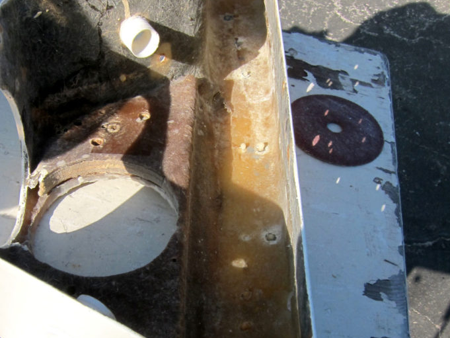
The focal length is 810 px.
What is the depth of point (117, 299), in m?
0.797
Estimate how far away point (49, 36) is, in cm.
89.9
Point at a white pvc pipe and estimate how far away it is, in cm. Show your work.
Location: (139, 36)
Opposite edges: (125, 19), (152, 53)
Size in the image = sqrt((152 - 125)^2 + (53 - 19)^2) = 43 px
Physical size ≈ 4.9 cm
Depth = focal length * physical size / size in the image = 810 * 4.9 / 43 = 92.3 cm
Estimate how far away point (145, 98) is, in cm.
99.5
